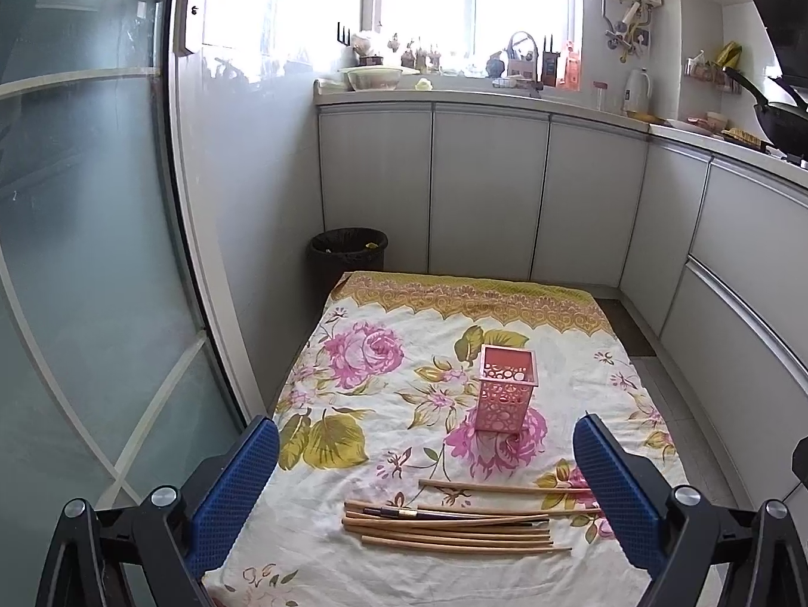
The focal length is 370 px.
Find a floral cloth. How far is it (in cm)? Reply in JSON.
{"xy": [380, 395], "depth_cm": 56.5}
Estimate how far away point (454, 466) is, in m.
0.457
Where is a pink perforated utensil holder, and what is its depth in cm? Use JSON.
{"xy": [496, 406], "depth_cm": 48.3}
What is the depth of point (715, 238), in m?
0.780
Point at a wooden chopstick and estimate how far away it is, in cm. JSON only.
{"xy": [370, 540], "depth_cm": 35.4}
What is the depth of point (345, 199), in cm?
127.5
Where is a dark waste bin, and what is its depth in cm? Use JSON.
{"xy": [354, 255], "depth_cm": 107.7}
